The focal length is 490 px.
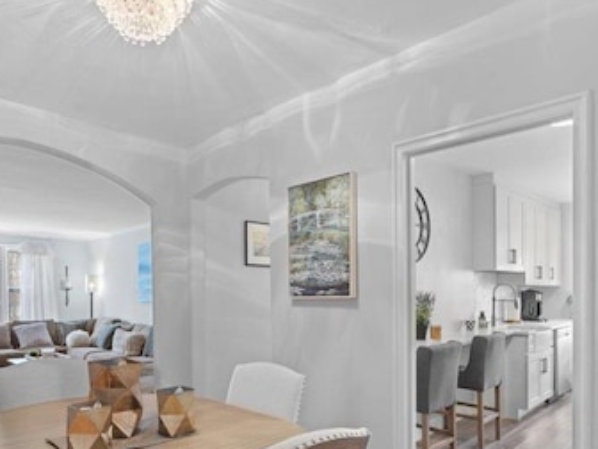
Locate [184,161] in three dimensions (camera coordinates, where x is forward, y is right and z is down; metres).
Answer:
(3.92, -0.91, -0.48)

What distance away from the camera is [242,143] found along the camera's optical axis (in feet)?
11.2

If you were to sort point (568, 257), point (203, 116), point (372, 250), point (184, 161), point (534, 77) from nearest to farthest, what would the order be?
point (534, 77), point (372, 250), point (203, 116), point (184, 161), point (568, 257)

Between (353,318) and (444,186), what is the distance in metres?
2.53

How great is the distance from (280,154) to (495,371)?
2.38 metres

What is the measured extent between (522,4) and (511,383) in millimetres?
3570

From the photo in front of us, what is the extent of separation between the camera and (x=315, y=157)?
9.54 ft

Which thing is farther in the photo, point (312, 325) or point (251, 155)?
point (251, 155)

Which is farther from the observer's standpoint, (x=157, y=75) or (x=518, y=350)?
(x=518, y=350)

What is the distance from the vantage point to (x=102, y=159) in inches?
136

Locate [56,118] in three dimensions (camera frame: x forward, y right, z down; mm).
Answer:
(3210, -1571, -663)

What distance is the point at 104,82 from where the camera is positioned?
280cm

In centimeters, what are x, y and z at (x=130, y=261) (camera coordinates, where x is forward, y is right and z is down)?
(840, -294, 67)

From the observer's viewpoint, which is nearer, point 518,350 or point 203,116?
point 203,116

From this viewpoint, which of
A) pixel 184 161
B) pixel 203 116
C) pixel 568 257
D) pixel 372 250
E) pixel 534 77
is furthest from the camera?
pixel 568 257

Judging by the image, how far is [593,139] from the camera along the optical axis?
189cm

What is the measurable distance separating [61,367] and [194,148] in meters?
1.97

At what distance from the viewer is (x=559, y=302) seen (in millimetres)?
6309

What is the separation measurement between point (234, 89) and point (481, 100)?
1.39m

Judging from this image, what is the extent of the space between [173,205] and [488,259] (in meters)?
3.13

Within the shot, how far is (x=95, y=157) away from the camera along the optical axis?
3412 mm

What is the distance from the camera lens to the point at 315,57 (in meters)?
2.58

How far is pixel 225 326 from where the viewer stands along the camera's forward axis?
373 cm
